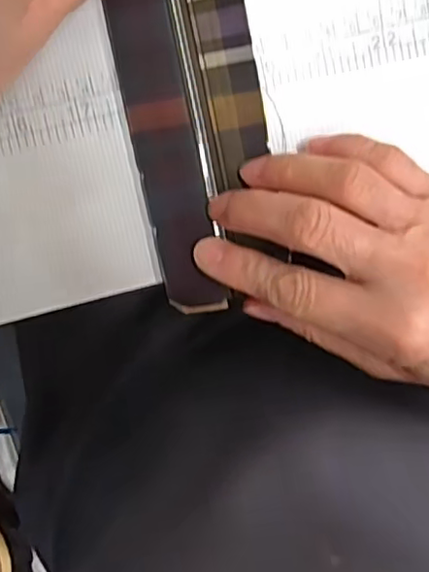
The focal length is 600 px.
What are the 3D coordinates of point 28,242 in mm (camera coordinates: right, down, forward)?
(-75, -18, 238)

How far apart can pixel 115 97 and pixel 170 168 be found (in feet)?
0.117

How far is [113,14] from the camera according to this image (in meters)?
0.216

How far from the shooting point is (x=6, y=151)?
225 mm

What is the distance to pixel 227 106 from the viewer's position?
23.0 cm

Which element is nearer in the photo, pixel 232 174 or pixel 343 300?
pixel 343 300

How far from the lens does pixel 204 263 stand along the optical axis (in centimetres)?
24.0

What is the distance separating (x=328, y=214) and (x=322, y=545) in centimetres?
9.9

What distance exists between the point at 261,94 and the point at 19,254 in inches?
4.61

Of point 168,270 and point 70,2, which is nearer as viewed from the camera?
point 70,2

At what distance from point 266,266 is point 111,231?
0.208ft

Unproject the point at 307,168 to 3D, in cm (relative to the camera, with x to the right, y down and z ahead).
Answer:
(3.4, -4.3, 21.8)

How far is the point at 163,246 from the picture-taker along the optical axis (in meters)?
0.243

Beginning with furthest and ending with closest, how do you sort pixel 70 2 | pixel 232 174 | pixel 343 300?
1. pixel 232 174
2. pixel 343 300
3. pixel 70 2

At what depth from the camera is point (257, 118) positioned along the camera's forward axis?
23.4cm

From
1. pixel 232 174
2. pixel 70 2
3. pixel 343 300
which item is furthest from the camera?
pixel 232 174

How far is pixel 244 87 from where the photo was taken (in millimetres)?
229

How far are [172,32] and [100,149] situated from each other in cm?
5.4

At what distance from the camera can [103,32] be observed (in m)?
0.219

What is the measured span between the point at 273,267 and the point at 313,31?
0.314 ft

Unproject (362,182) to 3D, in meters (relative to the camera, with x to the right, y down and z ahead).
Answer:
(0.051, -0.036, 0.209)

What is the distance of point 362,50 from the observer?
0.777 ft

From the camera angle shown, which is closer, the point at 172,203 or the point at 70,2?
the point at 70,2
